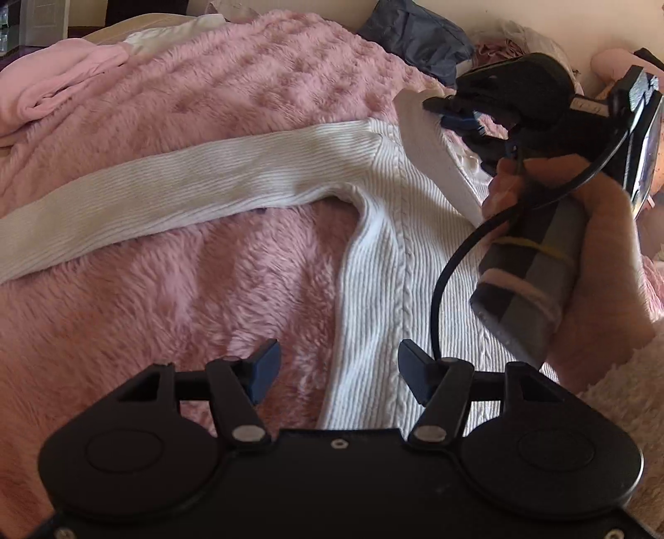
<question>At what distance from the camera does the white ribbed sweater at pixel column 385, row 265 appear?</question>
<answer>about 244mm</answer>
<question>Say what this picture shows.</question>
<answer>It shows a white ribbed knit garment spread on a fluffy pink cover while a person's hand works a handheld gripper over it.</answer>
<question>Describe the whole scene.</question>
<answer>A garment is laid out on a fluffy pink cover, with folded pink fabric at the upper left and a dark, crumpled item and other things toward the back. On the right, a hand holds a dark gripper device with a black cable, and its jaws are at part of the pale fabric. Another black gripper fills the bottom edge of the view.</answer>
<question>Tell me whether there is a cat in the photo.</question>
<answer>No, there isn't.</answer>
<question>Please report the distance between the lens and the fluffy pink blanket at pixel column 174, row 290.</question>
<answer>about 170mm</answer>
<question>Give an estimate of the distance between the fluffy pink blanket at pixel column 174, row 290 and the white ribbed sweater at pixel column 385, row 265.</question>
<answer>about 157mm</answer>
